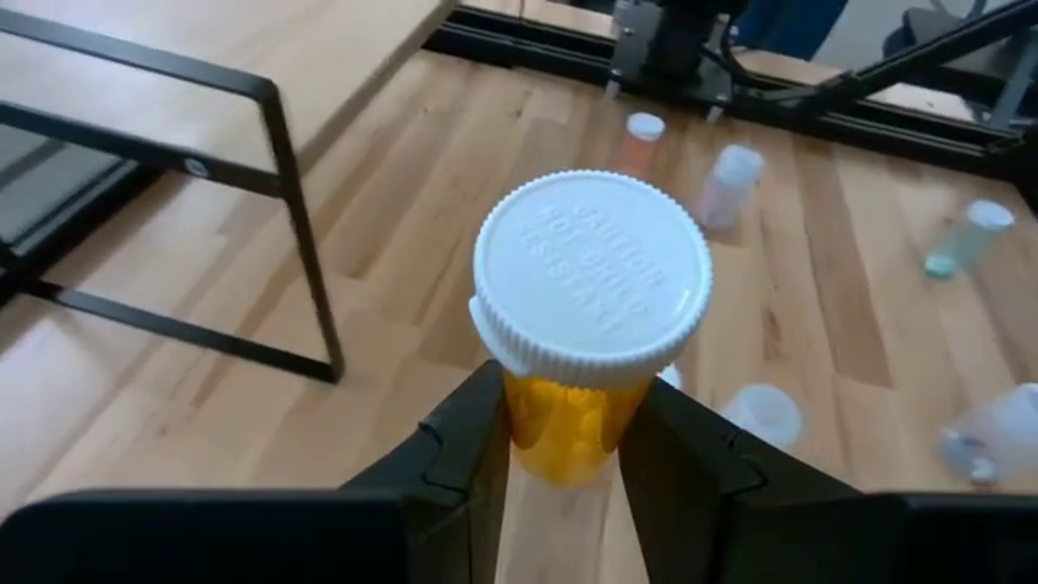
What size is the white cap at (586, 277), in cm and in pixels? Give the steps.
True size ≈ 2.8 cm
Opposite edges: (474, 264), (709, 293)
Size in the image = √((709 - 474)² + (293 - 264)²) = 237 px
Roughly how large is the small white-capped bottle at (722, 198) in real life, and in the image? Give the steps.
True size ≈ 6.5 cm
Opposite edges: (709, 226), (748, 148)
Size in the image = √((748 - 709)² + (226 - 148)²) = 87 px
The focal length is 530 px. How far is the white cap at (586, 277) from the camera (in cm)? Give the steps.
Distance = focal length · true size / size in the image = 530 · 2.8 / 237 = 6.3 cm
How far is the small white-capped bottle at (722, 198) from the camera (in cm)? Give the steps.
Distance = focal length · true size / size in the image = 530 · 6.5 / 87 = 39.6 cm
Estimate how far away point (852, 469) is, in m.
0.299
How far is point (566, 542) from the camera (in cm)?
25.5
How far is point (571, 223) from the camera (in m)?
0.066
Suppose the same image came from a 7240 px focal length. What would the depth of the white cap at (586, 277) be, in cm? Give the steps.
Distance = focal length · true size / size in the image = 7240 · 2.8 / 237 = 85.5 cm
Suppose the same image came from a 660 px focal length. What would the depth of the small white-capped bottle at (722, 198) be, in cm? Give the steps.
Distance = focal length · true size / size in the image = 660 · 6.5 / 87 = 49.3 cm
